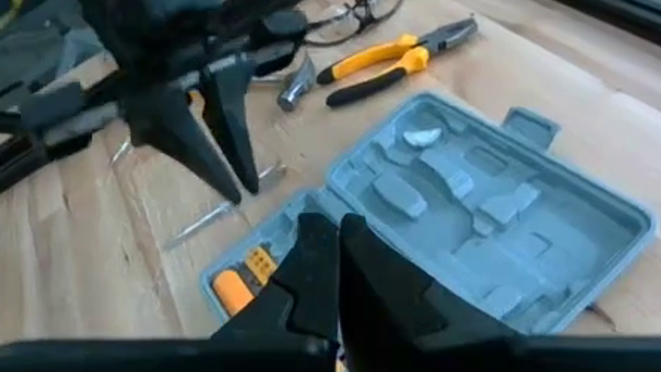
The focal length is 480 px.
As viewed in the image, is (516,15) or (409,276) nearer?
(409,276)

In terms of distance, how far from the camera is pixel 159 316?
395 millimetres

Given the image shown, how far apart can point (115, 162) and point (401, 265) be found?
20.71 inches

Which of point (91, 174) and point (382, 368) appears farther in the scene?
point (91, 174)

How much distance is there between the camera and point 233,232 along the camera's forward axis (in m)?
0.423

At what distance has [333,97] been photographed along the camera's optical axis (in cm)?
47.6

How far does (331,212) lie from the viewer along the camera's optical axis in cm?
37.2

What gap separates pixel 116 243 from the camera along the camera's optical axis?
1.506ft

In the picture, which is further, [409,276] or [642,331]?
[642,331]

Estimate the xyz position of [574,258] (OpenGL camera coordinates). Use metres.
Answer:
(0.152, -0.045, -0.316)

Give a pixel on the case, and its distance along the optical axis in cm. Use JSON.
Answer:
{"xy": [487, 210], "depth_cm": 34.3}

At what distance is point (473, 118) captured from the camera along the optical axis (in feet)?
1.298

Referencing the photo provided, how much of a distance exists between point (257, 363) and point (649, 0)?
19.96 inches

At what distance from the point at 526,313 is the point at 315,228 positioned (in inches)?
9.62

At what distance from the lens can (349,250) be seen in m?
0.086

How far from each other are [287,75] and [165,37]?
28.0cm

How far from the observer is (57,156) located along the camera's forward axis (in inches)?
10.95

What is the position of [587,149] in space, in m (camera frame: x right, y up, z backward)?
(0.190, 0.028, -0.369)
